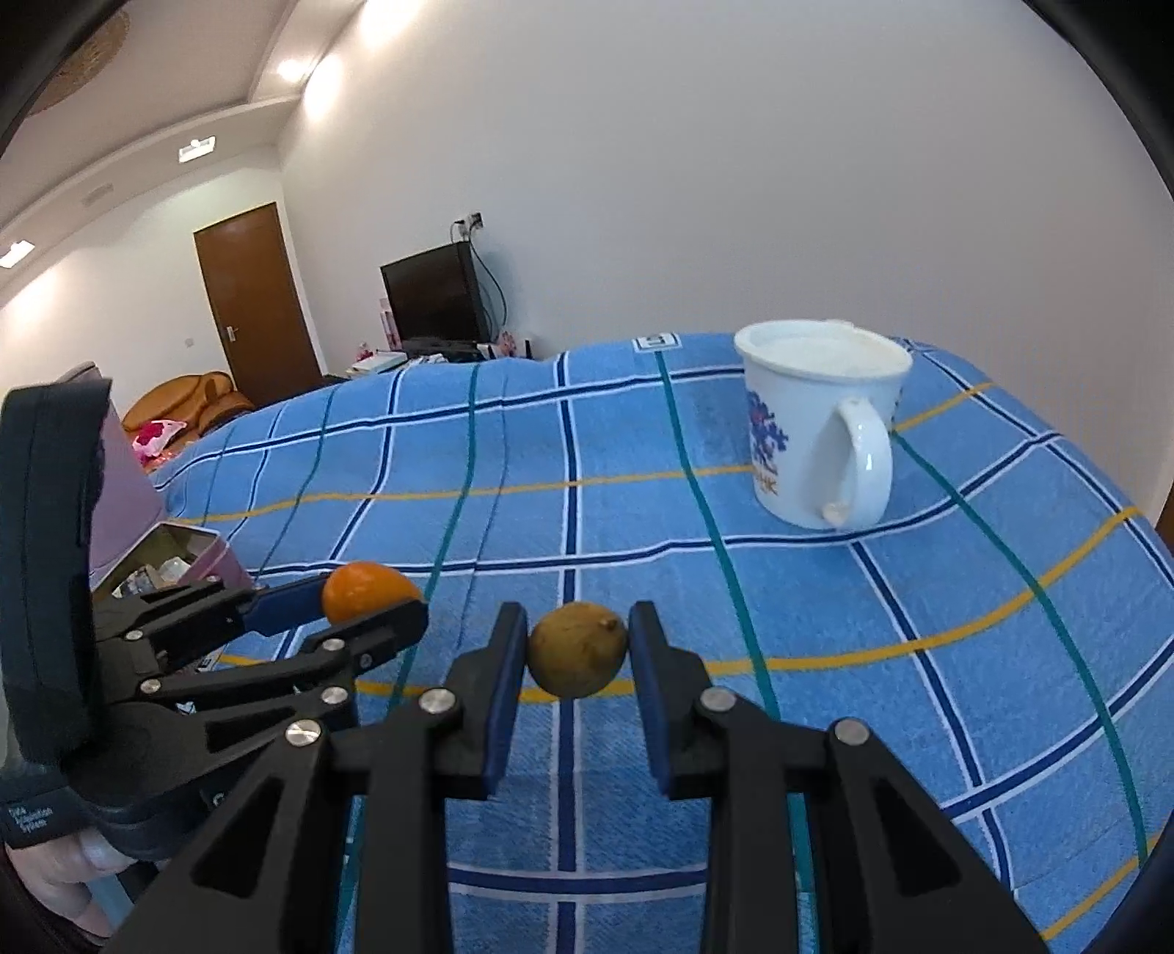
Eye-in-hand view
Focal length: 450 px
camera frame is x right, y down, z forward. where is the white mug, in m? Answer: 0.110, -0.053, 0.173
